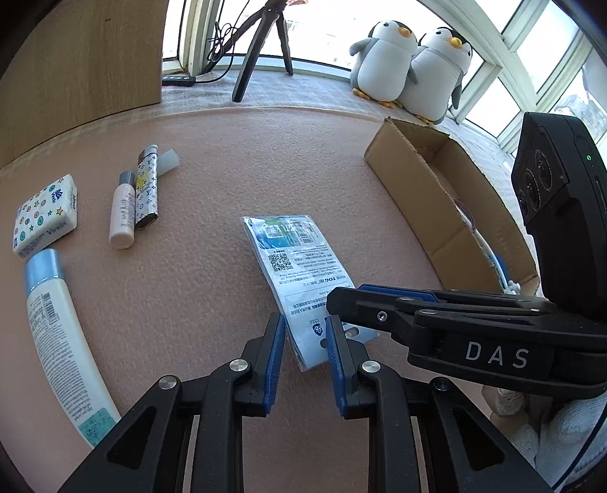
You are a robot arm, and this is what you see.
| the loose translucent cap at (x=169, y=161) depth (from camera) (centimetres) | 18 |
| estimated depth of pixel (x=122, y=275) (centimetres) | 13 |
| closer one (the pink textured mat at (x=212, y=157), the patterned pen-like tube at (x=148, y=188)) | patterned pen-like tube |
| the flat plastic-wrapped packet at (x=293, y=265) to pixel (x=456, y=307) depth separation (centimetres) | 8 |
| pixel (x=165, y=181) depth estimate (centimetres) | 18 |
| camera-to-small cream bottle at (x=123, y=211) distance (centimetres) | 14 |
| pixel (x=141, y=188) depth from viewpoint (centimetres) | 16 |
